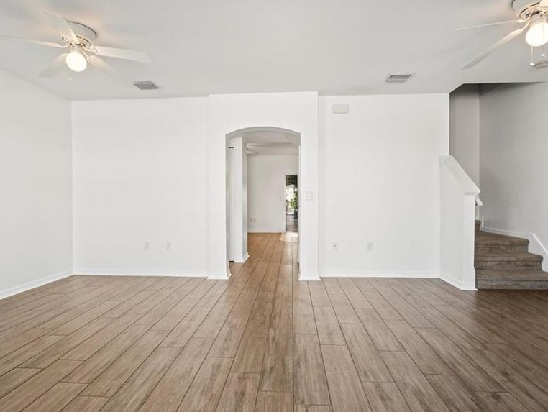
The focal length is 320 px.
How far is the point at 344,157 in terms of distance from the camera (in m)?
4.98

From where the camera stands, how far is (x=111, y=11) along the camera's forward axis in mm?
2625

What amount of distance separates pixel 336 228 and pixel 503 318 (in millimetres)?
2341

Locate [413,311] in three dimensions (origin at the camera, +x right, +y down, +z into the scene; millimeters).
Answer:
(1491, 1130, 3425)

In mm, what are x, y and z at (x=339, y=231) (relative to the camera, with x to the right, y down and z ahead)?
(1013, 406, 4999)

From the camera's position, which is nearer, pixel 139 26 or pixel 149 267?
pixel 139 26

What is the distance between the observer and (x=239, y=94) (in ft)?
15.6

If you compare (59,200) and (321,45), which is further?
(59,200)

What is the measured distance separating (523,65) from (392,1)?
245 centimetres

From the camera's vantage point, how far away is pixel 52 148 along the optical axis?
473 centimetres

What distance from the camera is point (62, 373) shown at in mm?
2207

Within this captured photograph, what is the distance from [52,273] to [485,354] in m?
5.41

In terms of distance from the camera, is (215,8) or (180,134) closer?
(215,8)

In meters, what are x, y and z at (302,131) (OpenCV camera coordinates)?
(0.42, -1.11, 4.73)

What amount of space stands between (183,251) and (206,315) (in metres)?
1.93

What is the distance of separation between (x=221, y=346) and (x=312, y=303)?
1.41m

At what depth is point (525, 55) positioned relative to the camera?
3562mm

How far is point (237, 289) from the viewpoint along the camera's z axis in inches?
169

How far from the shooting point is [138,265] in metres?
5.09

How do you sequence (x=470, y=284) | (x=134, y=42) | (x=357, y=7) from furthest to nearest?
(x=470, y=284) → (x=134, y=42) → (x=357, y=7)

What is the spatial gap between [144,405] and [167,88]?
403cm

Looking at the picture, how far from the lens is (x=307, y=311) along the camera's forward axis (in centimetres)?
343

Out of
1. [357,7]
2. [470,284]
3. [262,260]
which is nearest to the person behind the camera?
[357,7]
